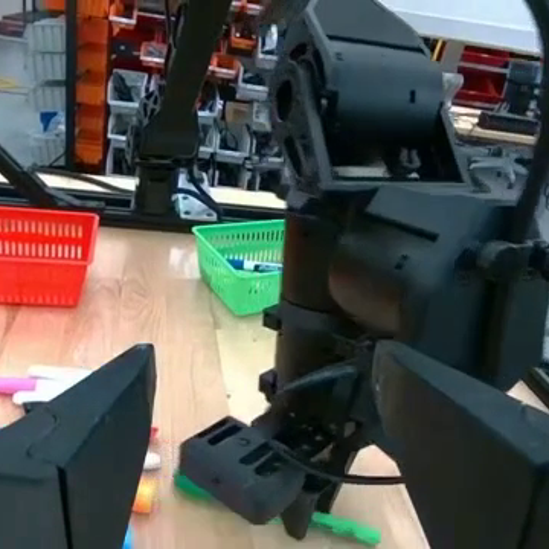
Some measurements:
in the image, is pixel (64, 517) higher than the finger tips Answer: No.
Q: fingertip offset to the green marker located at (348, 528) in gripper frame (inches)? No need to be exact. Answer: Right: 3 inches, down: 8 inches, forward: 5 inches.
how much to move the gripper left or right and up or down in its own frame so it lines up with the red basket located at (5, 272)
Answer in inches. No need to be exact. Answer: Left: 8 inches, down: 4 inches.
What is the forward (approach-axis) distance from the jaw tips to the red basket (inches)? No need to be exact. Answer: About 13 inches.
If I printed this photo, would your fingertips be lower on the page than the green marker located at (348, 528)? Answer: No.
